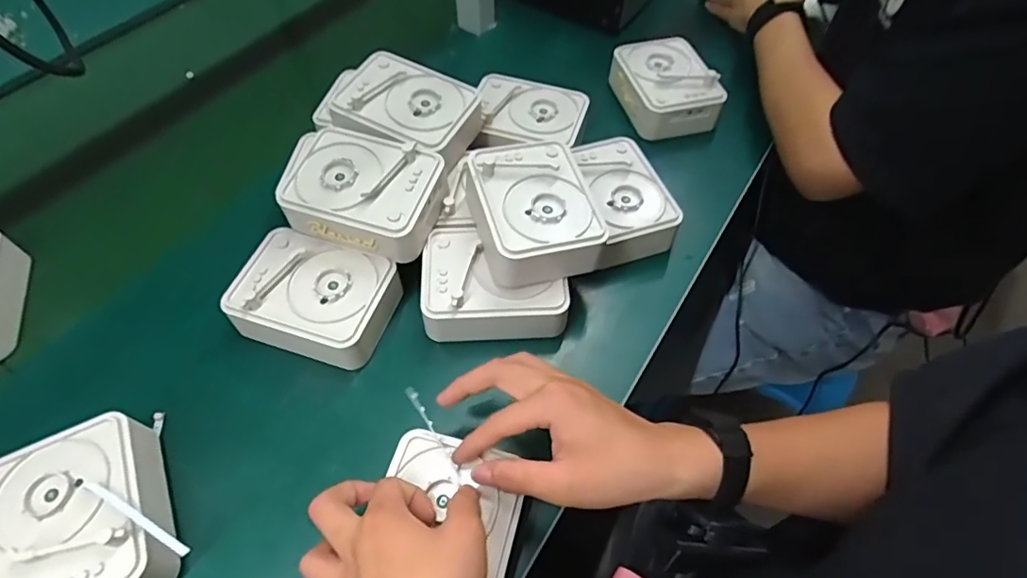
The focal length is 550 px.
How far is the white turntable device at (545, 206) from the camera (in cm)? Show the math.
Edges: (537, 143), (537, 283)
True size: about 12.3 cm
Size in the image = 283 - 143 = 140 px
Distance from the camera = focal length * true size / size in the image = 550 * 12.3 / 140 = 48.3 cm
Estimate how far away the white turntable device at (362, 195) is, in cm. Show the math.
Edges: (286, 166), (438, 214)
True size: about 14.3 cm
Size in the image = sqrt((438 - 286)^2 + (214 - 166)^2) = 159 px
Distance from the camera = focal length * true size / size in the image = 550 * 14.3 / 159 = 49.5 cm
